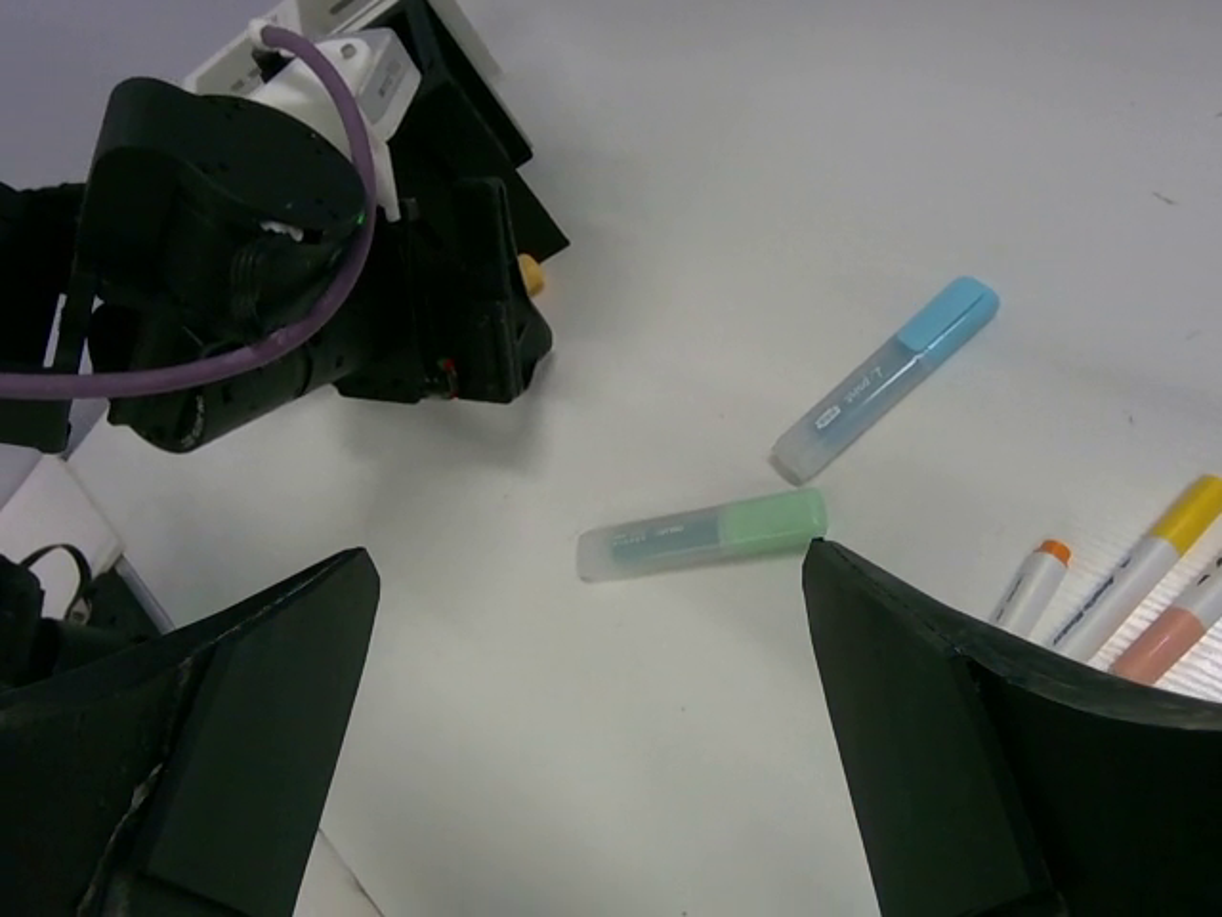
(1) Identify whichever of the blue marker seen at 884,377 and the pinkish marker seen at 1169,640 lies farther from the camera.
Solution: blue marker
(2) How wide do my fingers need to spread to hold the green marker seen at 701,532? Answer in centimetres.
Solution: 2.5
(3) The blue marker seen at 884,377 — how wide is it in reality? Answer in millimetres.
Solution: 23
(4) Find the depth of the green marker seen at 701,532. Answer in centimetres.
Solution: 33.5
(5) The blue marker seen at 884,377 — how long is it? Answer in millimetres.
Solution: 118
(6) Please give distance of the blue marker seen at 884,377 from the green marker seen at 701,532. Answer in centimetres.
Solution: 10.4
